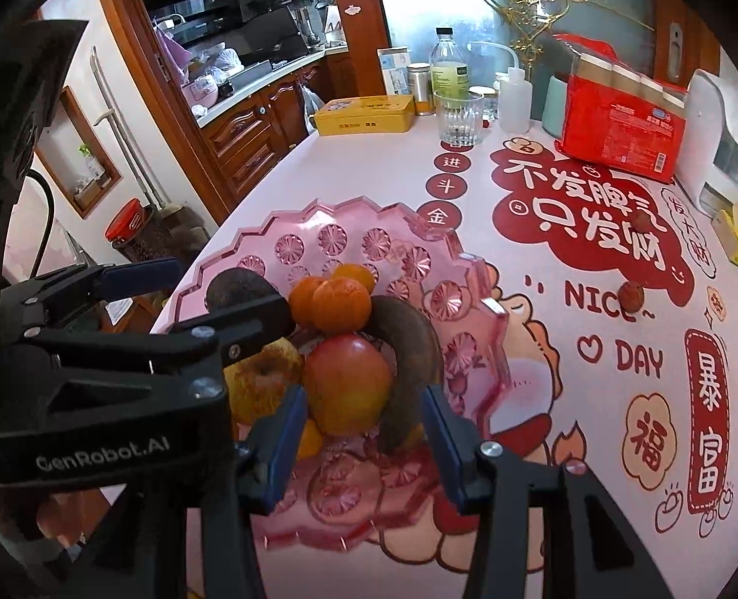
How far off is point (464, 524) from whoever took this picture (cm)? 16.1 centimeters.
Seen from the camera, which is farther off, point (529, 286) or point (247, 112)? Point (247, 112).
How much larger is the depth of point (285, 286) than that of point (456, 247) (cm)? 6.7 centimeters.
